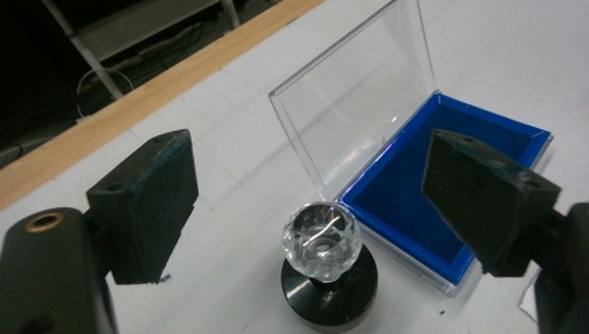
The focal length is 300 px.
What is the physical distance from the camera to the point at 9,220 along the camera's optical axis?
25.2 cm

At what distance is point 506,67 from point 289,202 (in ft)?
0.779

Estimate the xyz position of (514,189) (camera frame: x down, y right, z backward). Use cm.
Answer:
(0.5, 5.0, -6.8)

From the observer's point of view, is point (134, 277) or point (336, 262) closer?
point (134, 277)

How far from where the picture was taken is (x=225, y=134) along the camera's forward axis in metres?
0.278

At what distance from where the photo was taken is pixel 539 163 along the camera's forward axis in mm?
209

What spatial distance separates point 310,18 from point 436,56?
6.81 inches

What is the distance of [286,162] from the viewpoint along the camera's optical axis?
247 mm

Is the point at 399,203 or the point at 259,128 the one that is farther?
the point at 259,128

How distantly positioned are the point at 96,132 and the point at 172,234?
324 mm

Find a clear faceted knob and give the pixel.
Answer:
(324, 262)

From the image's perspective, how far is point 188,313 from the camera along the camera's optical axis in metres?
0.182

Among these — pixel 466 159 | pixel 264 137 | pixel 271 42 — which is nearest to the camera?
pixel 466 159

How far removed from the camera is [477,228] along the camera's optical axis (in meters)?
0.081

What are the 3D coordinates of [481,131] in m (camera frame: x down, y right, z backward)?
(-0.026, 0.135, -0.217)

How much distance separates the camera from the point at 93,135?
33.9cm

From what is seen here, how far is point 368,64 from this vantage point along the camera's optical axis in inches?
7.72

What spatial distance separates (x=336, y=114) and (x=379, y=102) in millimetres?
45
